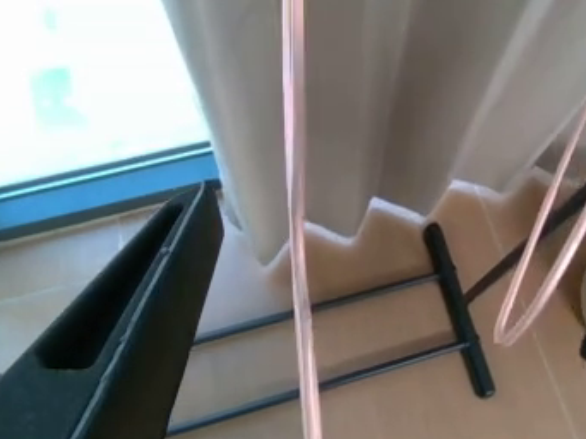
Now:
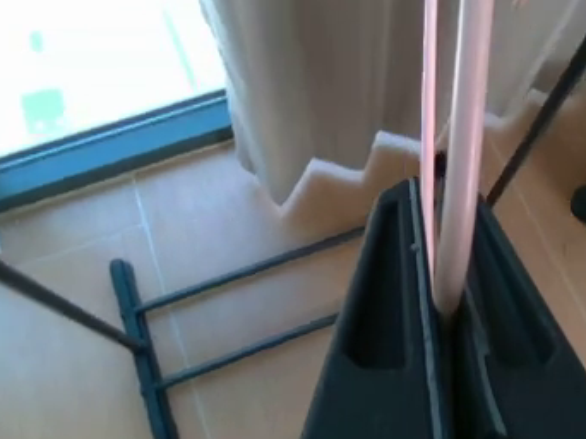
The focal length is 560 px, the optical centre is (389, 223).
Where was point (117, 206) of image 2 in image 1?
[98, 250]
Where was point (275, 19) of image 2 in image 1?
[270, 108]
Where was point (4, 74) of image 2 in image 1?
out of view
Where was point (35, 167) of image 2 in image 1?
[18, 203]
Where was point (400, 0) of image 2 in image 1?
[403, 89]
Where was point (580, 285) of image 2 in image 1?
[562, 375]
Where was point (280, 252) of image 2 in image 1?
[260, 314]
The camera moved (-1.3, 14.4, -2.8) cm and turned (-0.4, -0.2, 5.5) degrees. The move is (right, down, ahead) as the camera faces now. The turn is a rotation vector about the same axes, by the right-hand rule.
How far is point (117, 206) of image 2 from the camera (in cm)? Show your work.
Same point in image 1: (98, 250)
Lens distortion: small
With the camera's turn undone = (98, 250) rotated by (0.4, 0.2, -5.5) degrees = (104, 274)
Disparity in y = 274 - 206 = 68 px
Pixels from centre = 274 - 223 = 51 px
Depth = (focal length · move down - pixels from centre · move ahead) / disparity = (560 · 14.4 - 51 · (-2.8)) / 68 = (8064 - (-142.8)) / 68 = 8206.8 / 68 = 120.7 cm
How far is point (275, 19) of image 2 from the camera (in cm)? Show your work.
Same point in image 1: (270, 108)
Lens distortion: small
With the camera's turn undone = (270, 108) rotated by (0.4, 0.2, -5.5) degrees = (261, 116)
Disparity in y = 116 - 19 = 97 px
Pixels from centre = 116 - 223 = -107 px
Depth = (focal length · move down - pixels from centre · move ahead) / disparity = (560 · 14.4 - (-107) · (-2.8)) / 97 = (8064 - 299.6) / 97 = 7764.4 / 97 = 80.0 cm
